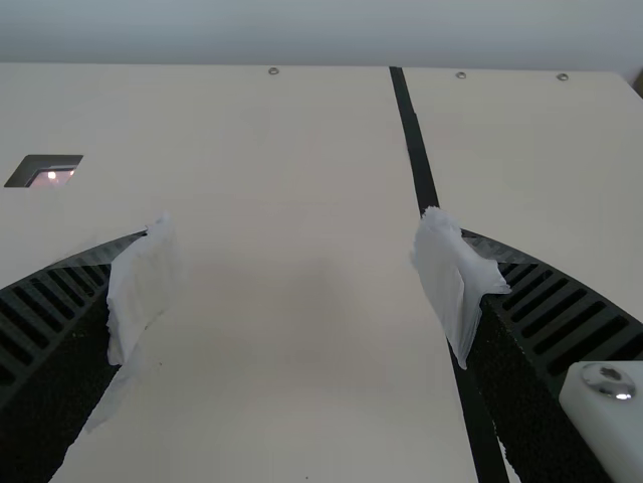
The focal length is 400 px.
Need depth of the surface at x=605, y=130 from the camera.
47.1 cm.
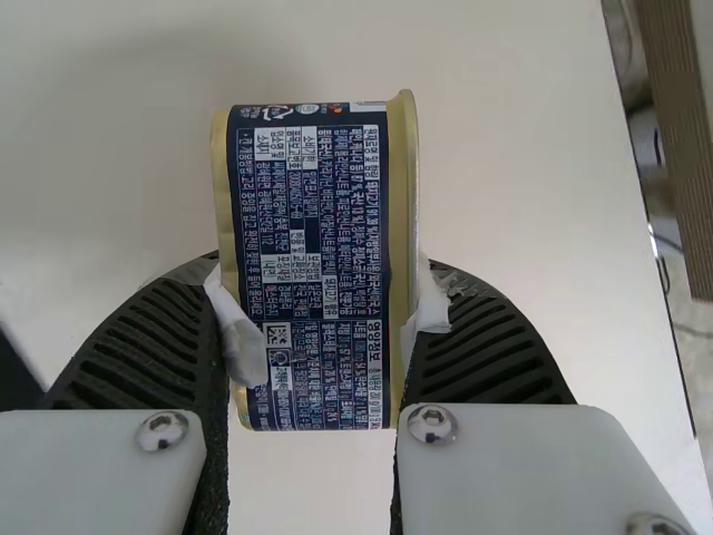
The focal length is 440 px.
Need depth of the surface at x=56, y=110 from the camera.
16.0 cm.
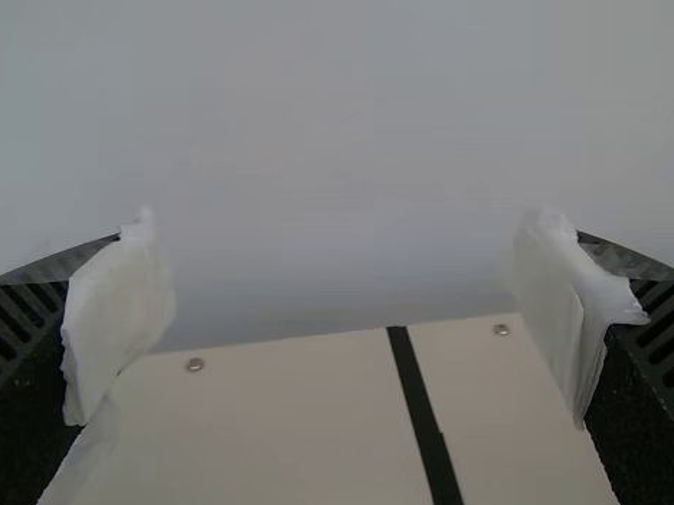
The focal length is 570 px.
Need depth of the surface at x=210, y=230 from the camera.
48.0 cm.
